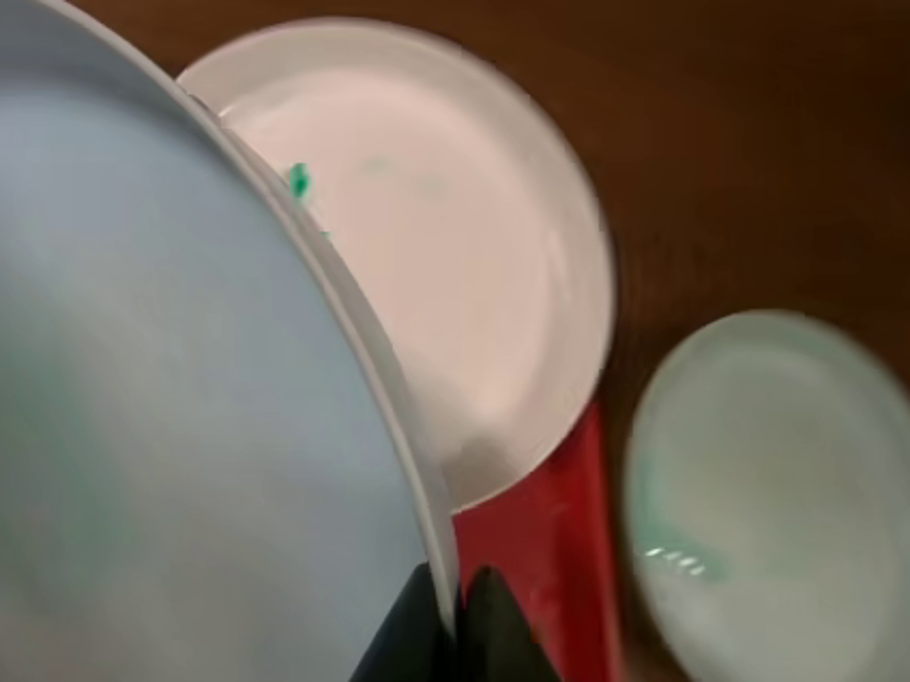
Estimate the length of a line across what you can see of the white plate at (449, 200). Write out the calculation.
Actual size ≈ 18.3 cm
Opposite edges: (314, 22), (573, 422)
Size in pixels = √((573 − 314)² + (422 − 22)²) = 477 px
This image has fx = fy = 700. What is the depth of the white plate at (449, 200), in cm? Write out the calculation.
Distance from the camera = focal length × actual size / size in pixels = 700 × 18.3 / 477 = 26.9 cm
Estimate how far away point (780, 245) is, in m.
0.385
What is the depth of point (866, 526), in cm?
33.7
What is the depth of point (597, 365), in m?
0.268
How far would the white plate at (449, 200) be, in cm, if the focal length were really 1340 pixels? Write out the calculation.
Distance from the camera = focal length × actual size / size in pixels = 1340 × 18.3 / 477 = 51.4 cm
